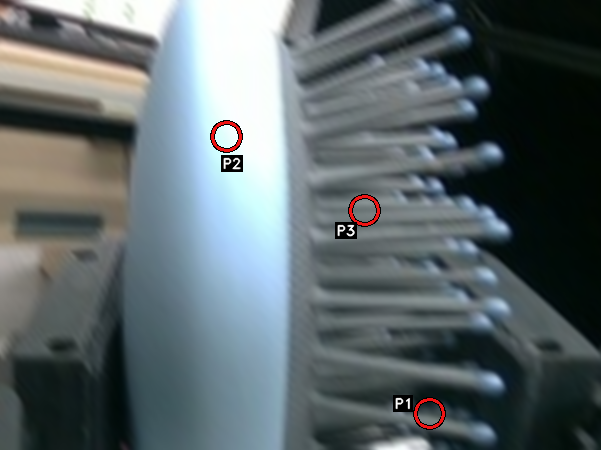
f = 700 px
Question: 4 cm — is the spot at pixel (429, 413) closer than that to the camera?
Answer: No.

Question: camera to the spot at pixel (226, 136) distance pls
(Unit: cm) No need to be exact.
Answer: 7

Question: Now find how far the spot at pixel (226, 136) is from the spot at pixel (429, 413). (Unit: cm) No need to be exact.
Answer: 4

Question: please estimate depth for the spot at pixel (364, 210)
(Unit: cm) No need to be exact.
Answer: 9

